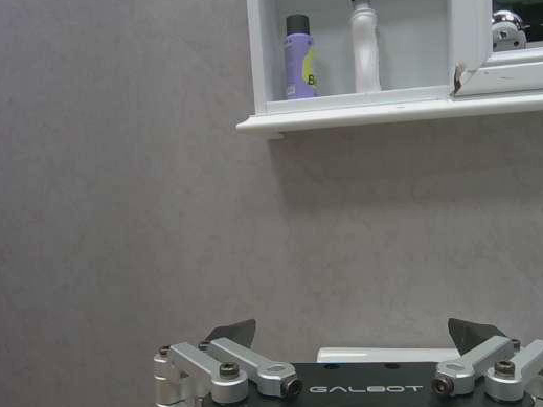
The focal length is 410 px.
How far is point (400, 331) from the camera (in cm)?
69.2
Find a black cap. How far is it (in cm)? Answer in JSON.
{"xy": [295, 22], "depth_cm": 58.5}
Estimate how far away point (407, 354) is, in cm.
67.1
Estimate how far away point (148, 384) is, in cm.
78.2
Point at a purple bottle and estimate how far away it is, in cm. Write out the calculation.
Position in the image: (302, 83)
Opposite edges: (296, 14), (302, 98)
Apparent span = sqrt((302 - 296)^2 + (98 - 14)^2) = 84 px
True span: about 11.8 cm
Depth = focal length * true span / apparent span = 410 * 11.8 / 84 = 57.6 cm
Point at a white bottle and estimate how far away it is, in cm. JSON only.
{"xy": [363, 20], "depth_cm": 58.4}
